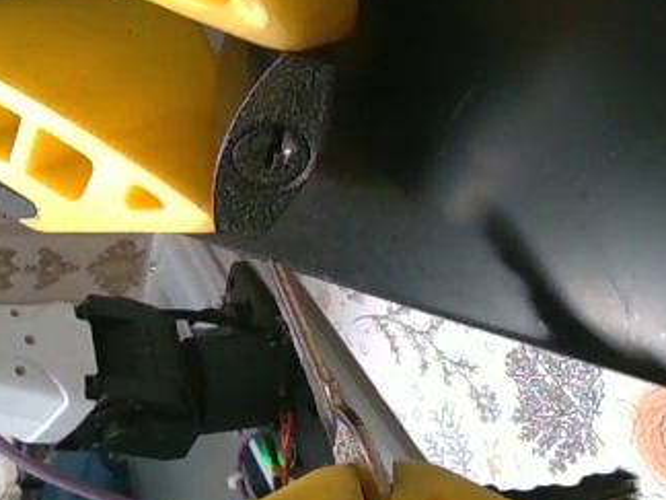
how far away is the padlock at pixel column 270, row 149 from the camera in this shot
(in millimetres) 108mm.
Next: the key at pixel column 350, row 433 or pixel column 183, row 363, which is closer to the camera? That's the key at pixel column 350, row 433.
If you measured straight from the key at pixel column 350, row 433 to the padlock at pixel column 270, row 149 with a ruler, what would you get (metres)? Straight line: 0.039m.
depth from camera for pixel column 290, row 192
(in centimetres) Maybe 11.4cm.
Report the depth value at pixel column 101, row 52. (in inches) I'd estimate 5.2in.
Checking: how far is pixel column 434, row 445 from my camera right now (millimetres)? Depth: 405mm.
